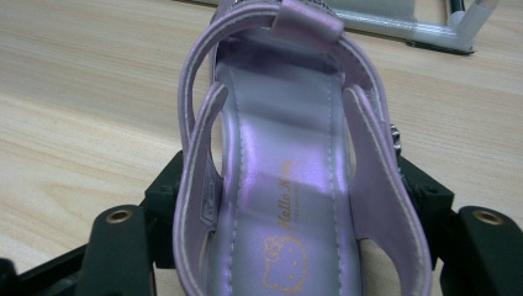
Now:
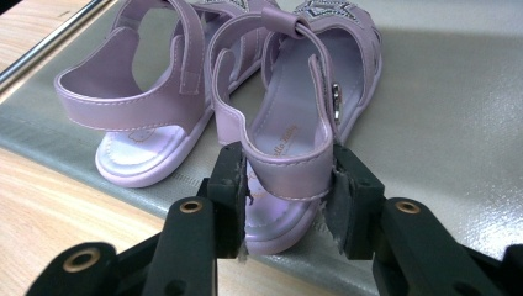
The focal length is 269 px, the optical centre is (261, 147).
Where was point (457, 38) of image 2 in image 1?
out of view
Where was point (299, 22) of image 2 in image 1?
moved
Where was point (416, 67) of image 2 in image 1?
out of view
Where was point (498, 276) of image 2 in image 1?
on the gripper
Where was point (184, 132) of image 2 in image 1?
out of view
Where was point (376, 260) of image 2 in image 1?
on the gripper
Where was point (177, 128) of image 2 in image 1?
out of view
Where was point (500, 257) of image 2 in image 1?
out of view
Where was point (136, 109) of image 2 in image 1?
out of view
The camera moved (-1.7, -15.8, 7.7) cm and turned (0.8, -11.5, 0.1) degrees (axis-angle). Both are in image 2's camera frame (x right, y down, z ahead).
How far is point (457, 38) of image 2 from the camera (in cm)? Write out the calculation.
Match in image 1: out of view, so can't triangulate
Estimated depth ≈ 18.3 cm
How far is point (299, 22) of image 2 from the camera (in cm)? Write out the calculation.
Match in image 1: it moved, so can't triangulate
Estimated depth ≈ 10.4 cm
